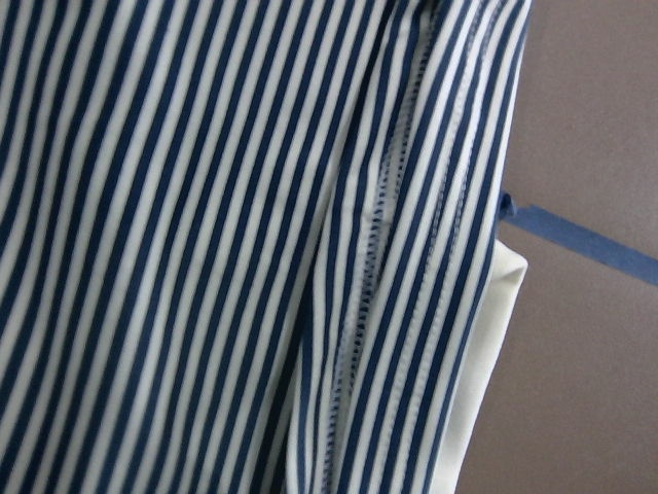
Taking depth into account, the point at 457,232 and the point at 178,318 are 0.086m apart.
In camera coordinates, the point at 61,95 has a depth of 0.123m.
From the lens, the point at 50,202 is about 0.126m away.
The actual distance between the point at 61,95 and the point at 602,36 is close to 0.185m.
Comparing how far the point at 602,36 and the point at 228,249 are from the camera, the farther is the point at 602,36.
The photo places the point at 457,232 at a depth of 0.145m.
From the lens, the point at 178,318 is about 0.135m away.
